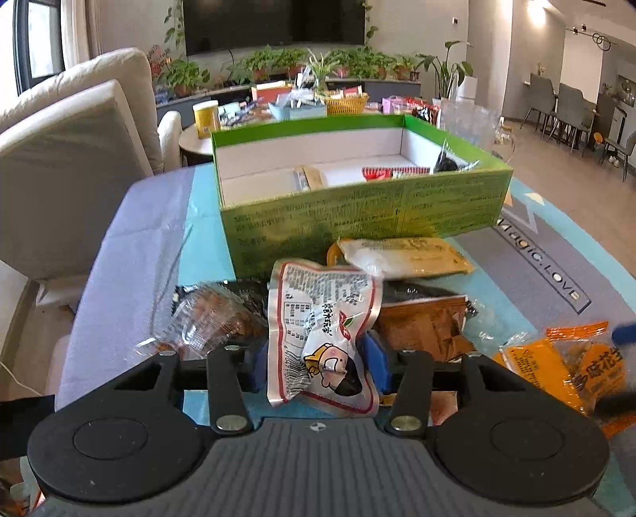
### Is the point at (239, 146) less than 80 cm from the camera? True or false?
True.

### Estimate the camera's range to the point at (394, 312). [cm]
The distance between the camera and the point at (394, 312) comes out to 17.7 cm.

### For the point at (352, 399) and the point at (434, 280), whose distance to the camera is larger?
Checking the point at (352, 399) against the point at (434, 280), the farther from the camera turns out to be the point at (434, 280).

